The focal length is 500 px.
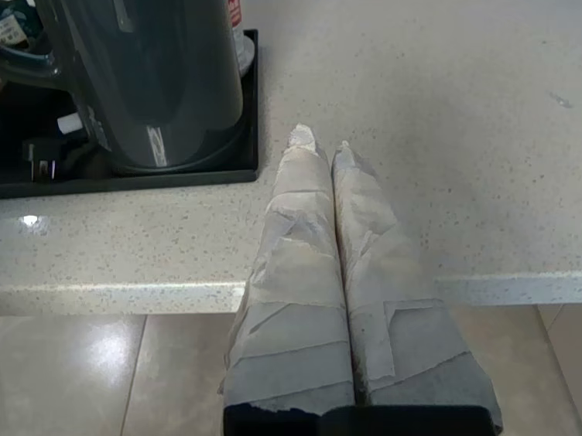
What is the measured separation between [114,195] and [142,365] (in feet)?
3.033

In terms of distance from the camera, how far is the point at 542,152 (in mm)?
421

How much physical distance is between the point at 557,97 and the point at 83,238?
0.440m

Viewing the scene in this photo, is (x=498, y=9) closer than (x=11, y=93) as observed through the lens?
No

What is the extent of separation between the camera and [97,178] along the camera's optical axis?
16.04 inches

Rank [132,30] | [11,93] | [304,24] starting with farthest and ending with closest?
1. [304,24]
2. [11,93]
3. [132,30]

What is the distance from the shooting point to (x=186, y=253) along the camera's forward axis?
0.359 metres

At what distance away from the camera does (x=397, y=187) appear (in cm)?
40.0

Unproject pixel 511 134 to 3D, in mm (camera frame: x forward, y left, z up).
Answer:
(436, -195, 74)

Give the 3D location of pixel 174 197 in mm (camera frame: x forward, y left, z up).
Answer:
(394, 93, 17)

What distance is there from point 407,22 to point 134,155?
1.184 ft

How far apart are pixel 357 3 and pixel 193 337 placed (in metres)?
0.917

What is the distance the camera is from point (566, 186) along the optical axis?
0.395m

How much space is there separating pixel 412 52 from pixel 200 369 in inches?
36.69

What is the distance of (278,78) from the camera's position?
0.500 meters

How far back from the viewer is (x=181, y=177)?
1.294ft

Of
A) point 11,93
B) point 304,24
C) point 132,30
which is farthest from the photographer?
point 304,24

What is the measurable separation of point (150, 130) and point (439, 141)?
0.243m

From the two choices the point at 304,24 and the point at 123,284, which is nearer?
the point at 123,284

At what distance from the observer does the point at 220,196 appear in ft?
1.290

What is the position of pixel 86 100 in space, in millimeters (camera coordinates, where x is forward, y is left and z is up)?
(362, 152, 87)

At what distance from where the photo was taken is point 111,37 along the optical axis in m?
0.314

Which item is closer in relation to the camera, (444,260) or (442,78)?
(444,260)
